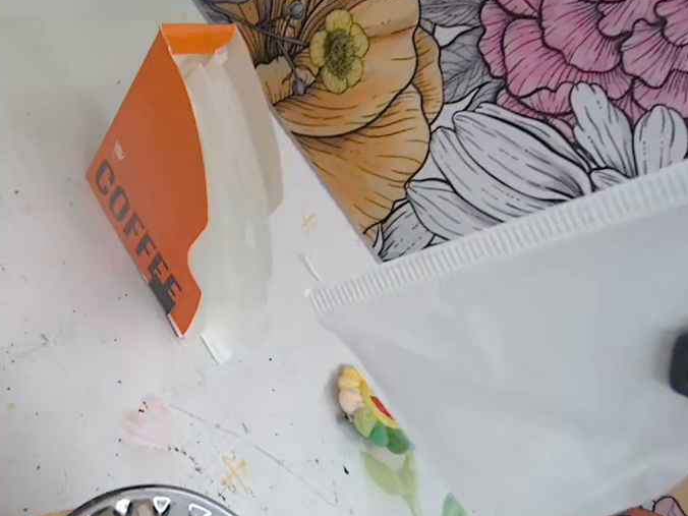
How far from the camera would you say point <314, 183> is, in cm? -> 62.4 centimeters
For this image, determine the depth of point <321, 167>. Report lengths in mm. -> 719 millimeters
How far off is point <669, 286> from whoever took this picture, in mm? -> 200 millimeters
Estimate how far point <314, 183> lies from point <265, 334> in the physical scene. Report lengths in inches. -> 6.6 inches
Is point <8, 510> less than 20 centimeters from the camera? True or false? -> False
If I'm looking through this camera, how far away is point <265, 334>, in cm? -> 50.3 centimeters
